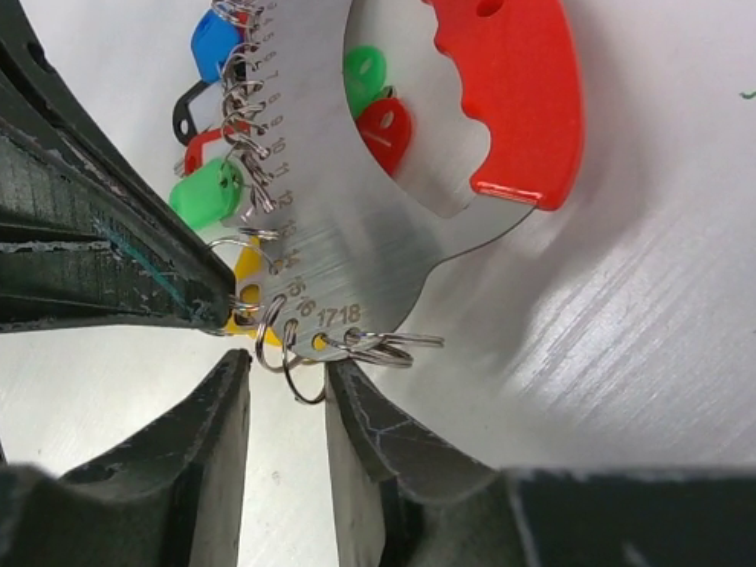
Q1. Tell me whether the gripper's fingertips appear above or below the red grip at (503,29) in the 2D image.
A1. In the 2D image, the gripper's fingertips are below the red grip at (503,29).

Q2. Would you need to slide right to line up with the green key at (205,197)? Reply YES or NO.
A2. NO

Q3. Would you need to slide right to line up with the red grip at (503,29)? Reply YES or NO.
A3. YES

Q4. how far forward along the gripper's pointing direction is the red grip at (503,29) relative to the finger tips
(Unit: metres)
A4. Still 0.053 m.

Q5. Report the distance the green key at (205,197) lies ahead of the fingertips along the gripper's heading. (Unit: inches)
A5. Roughly 2.9 in ahead of the tips.

